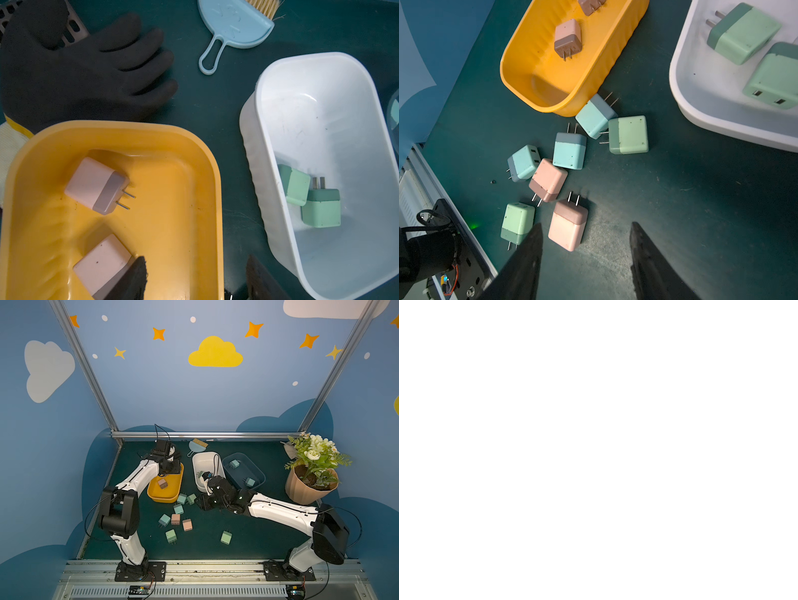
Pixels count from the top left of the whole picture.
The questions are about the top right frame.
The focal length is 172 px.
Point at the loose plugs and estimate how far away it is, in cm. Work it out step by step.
Location: (569, 151)
Opposite edges: (554, 143), (585, 148)
Span in pixels = sqrt((585 - 554)^2 + (148 - 143)^2) = 31 px
True span ≈ 4.5 cm
Depth = focal length * true span / span in pixels = 172 * 4.5 / 31 = 25.0 cm
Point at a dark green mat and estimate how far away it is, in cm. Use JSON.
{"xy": [682, 192], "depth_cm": 19.7}
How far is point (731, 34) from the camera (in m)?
0.183
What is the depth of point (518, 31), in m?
0.278
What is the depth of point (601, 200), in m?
0.233
